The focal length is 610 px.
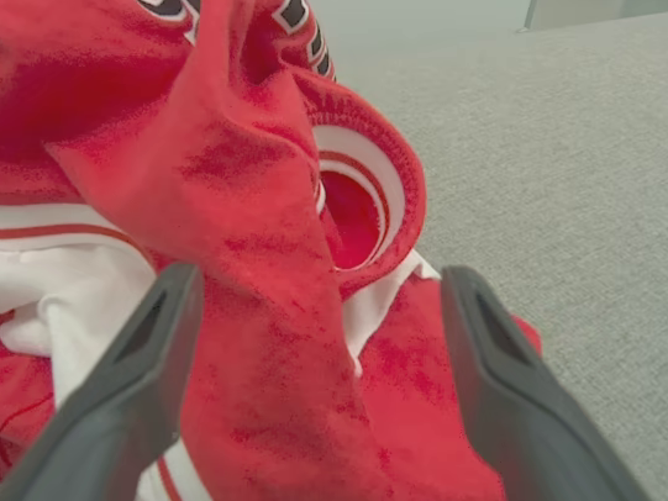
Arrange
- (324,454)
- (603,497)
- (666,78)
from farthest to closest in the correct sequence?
(666,78)
(324,454)
(603,497)

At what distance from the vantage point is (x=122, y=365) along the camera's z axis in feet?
0.278

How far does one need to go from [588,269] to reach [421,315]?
0.140m

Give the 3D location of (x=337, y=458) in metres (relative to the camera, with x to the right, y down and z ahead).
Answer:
(0.001, 0.049, 0.145)

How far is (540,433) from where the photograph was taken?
0.079m

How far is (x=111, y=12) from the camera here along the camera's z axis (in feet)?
0.538

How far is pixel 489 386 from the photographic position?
0.287 ft

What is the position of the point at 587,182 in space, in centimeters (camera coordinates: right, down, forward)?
(14.8, -4.0, 36.3)

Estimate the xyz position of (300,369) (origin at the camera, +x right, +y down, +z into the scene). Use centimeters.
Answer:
(-0.8, 2.8, 14.1)

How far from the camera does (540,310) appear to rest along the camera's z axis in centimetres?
27.1

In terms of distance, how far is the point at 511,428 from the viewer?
83 millimetres

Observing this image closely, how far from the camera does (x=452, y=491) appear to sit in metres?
0.151

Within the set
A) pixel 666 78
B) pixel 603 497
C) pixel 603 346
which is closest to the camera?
pixel 603 497

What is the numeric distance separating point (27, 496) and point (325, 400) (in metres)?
0.085

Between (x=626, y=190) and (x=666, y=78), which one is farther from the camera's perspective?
(x=666, y=78)

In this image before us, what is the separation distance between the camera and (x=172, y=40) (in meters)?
0.169

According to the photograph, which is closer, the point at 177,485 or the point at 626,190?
the point at 177,485

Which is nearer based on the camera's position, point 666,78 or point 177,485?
point 177,485

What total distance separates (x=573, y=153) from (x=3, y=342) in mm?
342

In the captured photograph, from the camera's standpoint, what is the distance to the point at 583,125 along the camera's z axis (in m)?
0.429

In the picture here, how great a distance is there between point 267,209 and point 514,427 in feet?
0.267

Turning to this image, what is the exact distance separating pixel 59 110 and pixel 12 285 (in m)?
0.054

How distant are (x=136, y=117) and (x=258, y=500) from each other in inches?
4.24
